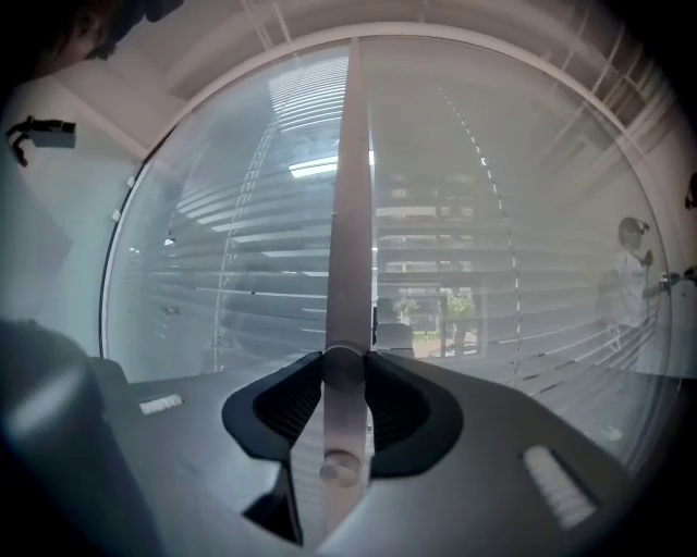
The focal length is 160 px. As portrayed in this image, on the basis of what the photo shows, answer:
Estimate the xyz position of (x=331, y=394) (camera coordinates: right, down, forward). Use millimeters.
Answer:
(-10, 84, 100)

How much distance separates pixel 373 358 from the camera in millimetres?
89

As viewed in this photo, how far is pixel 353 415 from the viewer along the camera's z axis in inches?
3.78

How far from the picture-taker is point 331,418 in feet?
0.320

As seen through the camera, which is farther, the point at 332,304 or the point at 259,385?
the point at 332,304

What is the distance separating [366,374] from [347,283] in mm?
61

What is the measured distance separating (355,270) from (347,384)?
78mm

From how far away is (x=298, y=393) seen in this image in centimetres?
7.7

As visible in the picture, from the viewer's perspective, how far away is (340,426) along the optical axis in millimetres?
96

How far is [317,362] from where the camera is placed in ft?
0.317

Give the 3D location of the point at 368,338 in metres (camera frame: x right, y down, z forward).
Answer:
(0.015, 0.043, 0.103)

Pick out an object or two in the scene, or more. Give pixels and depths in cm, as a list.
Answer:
- blind knob (343, 369): 9.9 cm

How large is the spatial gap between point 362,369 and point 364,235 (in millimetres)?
90

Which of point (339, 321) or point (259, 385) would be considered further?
point (339, 321)

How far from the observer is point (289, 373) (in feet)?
0.238

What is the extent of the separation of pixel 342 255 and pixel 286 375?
0.265 ft

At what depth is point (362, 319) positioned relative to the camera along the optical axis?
0.348ft
